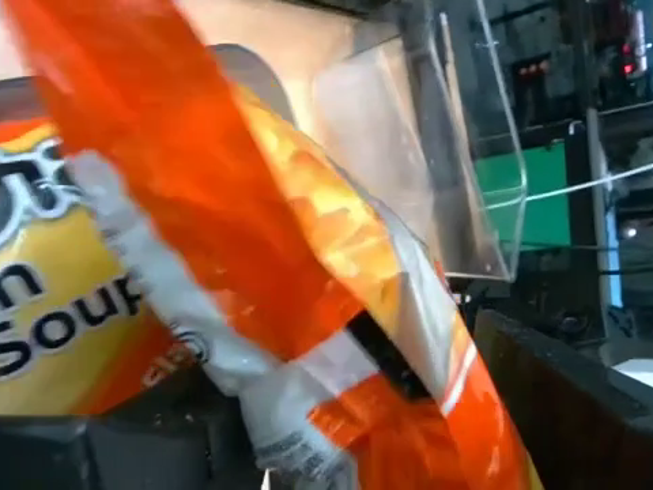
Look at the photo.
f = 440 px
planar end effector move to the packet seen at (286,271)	2 cm left, 3 cm up.
